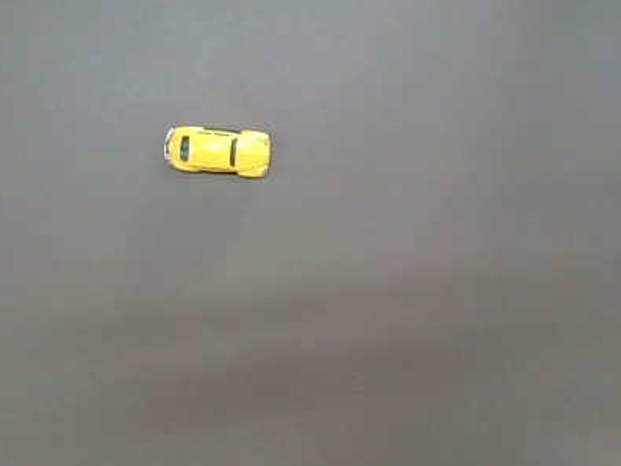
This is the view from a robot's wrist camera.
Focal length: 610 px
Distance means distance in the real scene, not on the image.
The point at (x=96, y=227) and the point at (x=441, y=382) are 42.8 cm apart.
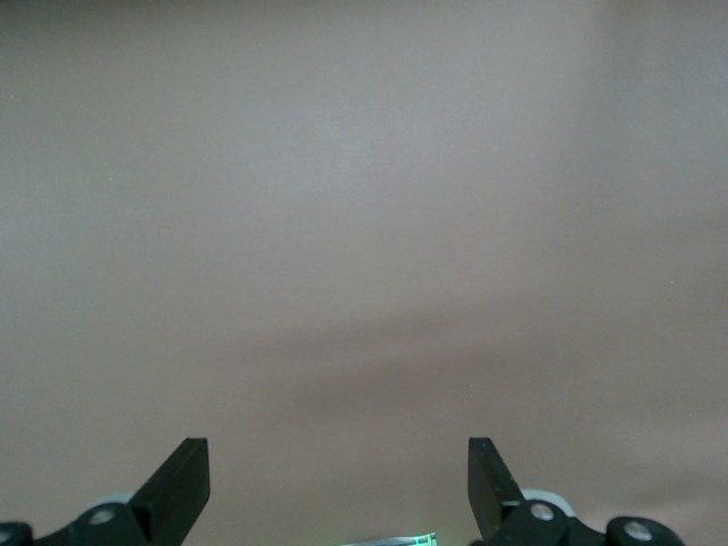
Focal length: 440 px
The point at (x=681, y=329) and the point at (x=473, y=315) are 32.3 cm apart.
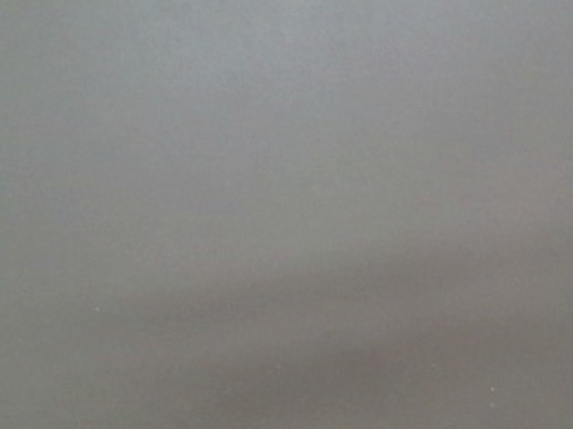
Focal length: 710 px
The point at (x=106, y=13) and the point at (x=533, y=160) are 39.9 cm apart.
